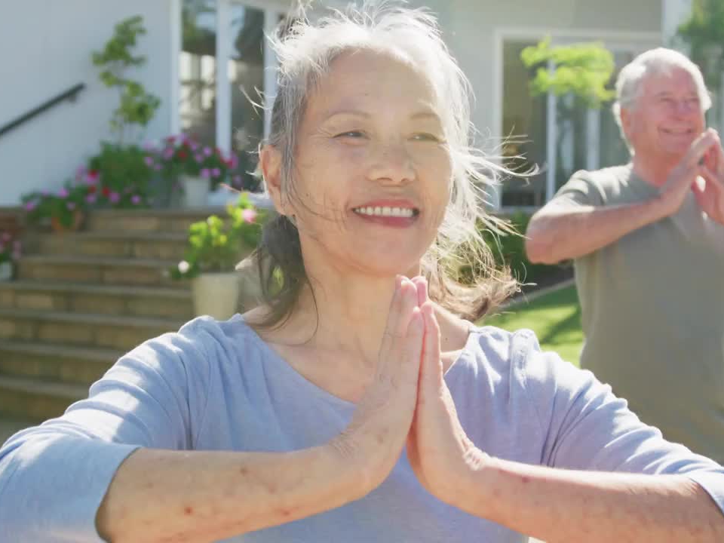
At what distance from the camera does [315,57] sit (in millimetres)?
1500

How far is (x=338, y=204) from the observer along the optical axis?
4.78 ft

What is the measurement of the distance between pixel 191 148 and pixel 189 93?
1.23m

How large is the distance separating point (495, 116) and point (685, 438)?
405 inches

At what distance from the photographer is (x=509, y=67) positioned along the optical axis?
1303cm

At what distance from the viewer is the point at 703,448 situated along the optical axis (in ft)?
9.31

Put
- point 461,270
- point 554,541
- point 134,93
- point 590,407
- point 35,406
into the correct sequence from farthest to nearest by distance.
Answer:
point 134,93 > point 35,406 > point 461,270 > point 590,407 > point 554,541

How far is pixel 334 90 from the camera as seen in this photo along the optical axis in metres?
1.48

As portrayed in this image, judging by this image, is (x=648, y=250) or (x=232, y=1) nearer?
(x=648, y=250)

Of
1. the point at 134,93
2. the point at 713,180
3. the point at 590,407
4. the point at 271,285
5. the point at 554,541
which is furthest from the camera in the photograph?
the point at 134,93

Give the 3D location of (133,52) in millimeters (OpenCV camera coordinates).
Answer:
(-2135, -2051, 10016)

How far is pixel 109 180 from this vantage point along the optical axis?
30.9 feet

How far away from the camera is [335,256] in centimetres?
153

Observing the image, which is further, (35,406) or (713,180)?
(35,406)

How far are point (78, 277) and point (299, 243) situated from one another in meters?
7.29

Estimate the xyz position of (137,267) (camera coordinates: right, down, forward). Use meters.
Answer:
(-1.74, -0.03, 8.31)

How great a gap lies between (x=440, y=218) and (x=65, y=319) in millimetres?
6796

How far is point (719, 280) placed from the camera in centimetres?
295

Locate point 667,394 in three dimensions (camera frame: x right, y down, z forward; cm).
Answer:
(84, 34, 290)

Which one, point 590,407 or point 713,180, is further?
point 713,180

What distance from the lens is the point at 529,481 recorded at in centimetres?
118

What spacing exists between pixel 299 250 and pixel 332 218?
0.22m

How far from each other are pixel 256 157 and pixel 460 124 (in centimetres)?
41
